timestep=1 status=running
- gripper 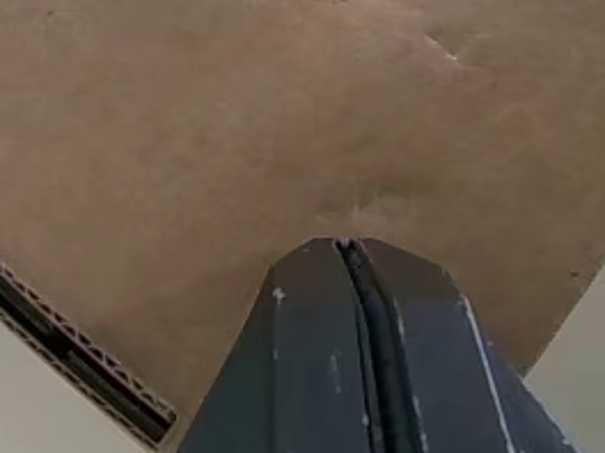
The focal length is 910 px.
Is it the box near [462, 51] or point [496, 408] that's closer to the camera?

It's point [496, 408].

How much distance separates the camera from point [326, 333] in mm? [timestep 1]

72 mm.

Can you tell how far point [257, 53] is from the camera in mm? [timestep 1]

112 mm.

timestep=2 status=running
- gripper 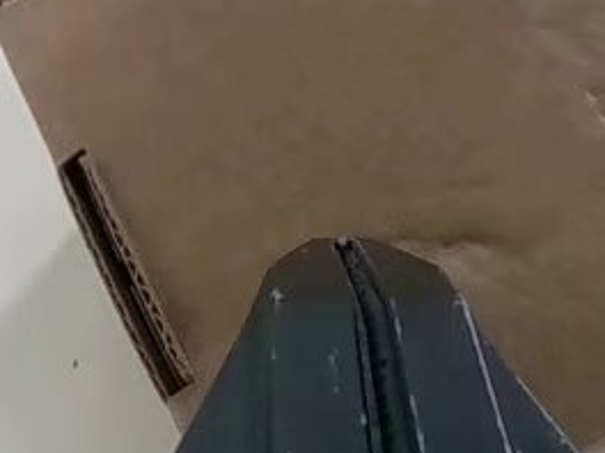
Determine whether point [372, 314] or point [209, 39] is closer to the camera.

Point [372, 314] is closer.

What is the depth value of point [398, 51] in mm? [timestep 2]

Somewhere near 112 mm.

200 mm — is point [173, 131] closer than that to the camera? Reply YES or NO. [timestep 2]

YES

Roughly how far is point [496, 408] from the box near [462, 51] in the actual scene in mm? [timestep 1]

approx 58 mm

